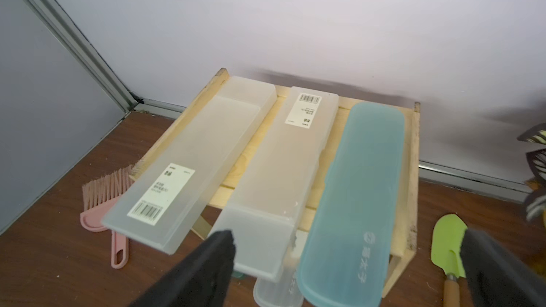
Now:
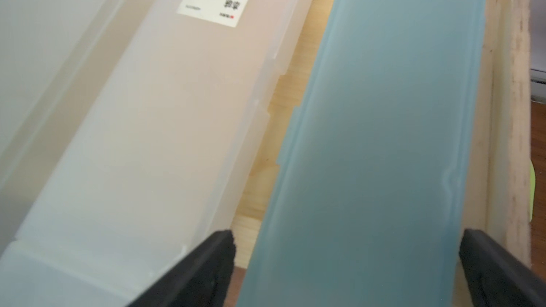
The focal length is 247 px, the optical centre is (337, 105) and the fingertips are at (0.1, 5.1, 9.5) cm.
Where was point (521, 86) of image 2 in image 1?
[415, 159]
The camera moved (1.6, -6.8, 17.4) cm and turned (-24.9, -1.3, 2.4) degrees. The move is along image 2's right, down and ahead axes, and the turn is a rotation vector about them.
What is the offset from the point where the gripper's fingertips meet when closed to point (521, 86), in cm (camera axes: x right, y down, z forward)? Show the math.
Same point in image 1: (415, 159)
Lens distortion: small
Corrected for the turn = (415, 159) rotated by (24.9, 1.3, -2.4) degrees = (422, 46)
Disparity in x = 422 - 521 = -99 px
Pixels from centre = 422 - 337 = 85 px
Depth = (focal length · move right - pixels from centre · move ahead) / disparity = (247 · 1.6 - 85 · 17.4) / (-99) = (395.2 - 1479) / (-99) = -1083.8 / (-99) = 10.9 cm
Right of the camera = (x - centre x) · depth / focal length = (521 - 337) · 10.9 / 247 = 8.1 cm
Down from the camera = (y - centre y) · depth / focal length = (86 - 105) · 10.9 / 247 = -0.8 cm
Offset = (right, down, depth) - fingertips = (8.1, -0.8, 10.9) - (0.1, 5.1, 9.5) = (8.0, -5.9, 1.4) cm
Between the fingers? no
